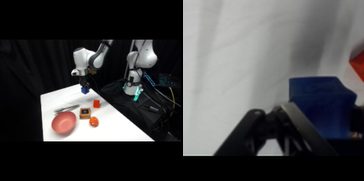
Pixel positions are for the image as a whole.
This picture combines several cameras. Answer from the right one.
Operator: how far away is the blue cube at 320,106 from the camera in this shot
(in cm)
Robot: Approximately 12.5cm.
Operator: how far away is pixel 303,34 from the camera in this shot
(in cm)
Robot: Approximately 26.3cm.
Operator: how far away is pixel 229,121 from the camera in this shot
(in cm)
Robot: Approximately 32.7cm.
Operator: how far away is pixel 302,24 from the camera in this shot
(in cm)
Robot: Approximately 25.9cm.
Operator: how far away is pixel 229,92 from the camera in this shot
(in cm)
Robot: Approximately 30.9cm.
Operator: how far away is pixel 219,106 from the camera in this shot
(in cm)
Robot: Approximately 32.0cm.
